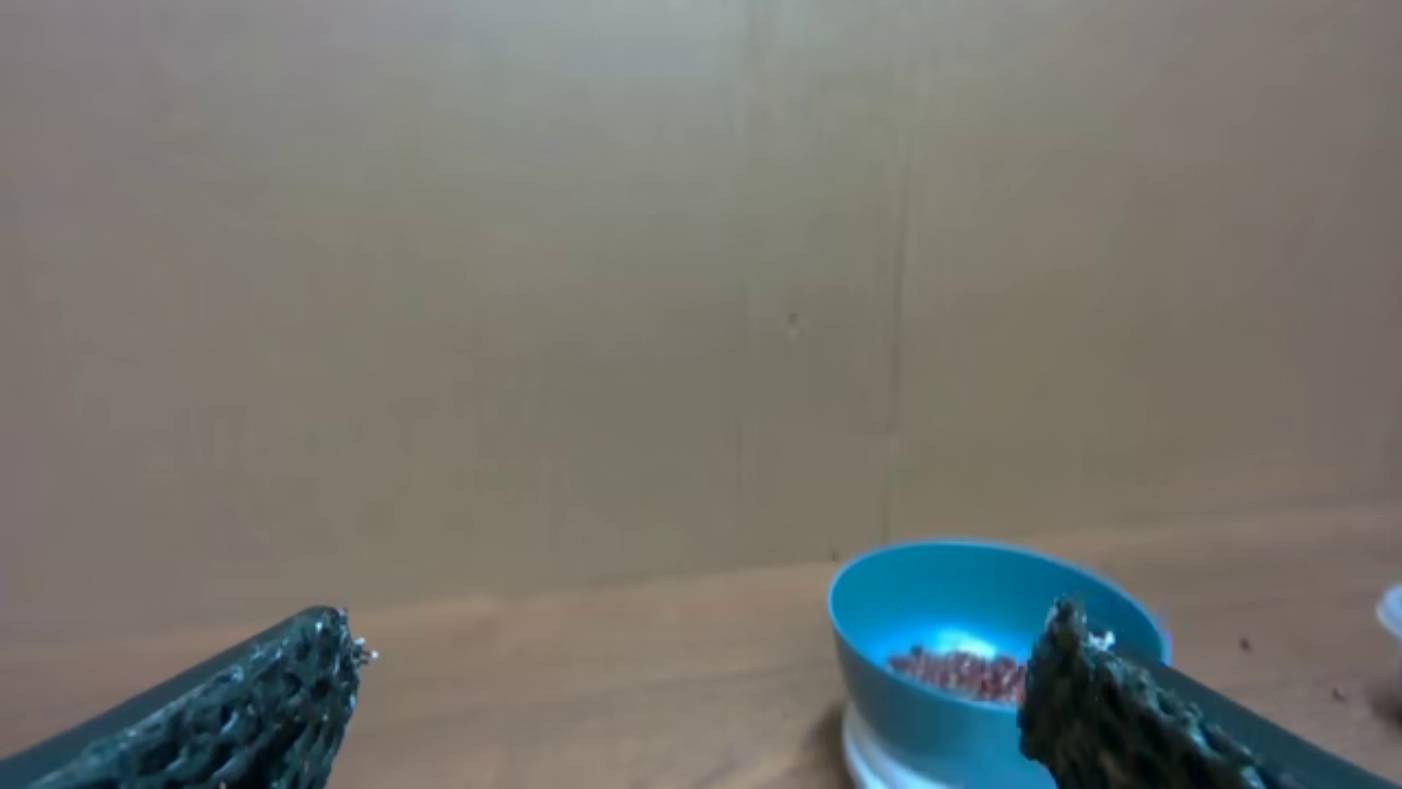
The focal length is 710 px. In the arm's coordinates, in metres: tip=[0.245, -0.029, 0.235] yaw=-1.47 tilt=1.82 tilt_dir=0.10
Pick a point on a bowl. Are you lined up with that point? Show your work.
Bowl: at (899, 691)
Where the gripper would land if it went straight down: below the image
Error right in the image ~ 0.088 m
Error up in the image ~ 0.208 m
Image right, in the arm's axes = (cos(yaw), sin(yaw)) = (cos(-1.47), sin(-1.47)) = (0.101, -0.995)
Image up, in the arm's axes = (-sin(yaw), cos(yaw)) = (0.995, 0.101)
Move = error right * image right + error up * image up = 0.088 * (0.101, -0.995) + 0.208 * (0.995, 0.101) = (0.216, -0.067) m
Target = tip + move = (0.245, -0.029) + (0.216, -0.067) = (0.461, -0.096) m
Distance to move = sqrt(0.216**2 + (-0.067)**2) = 0.226 m
Lined up (within 0.02 m)? 0.226 >= 0.02, so no
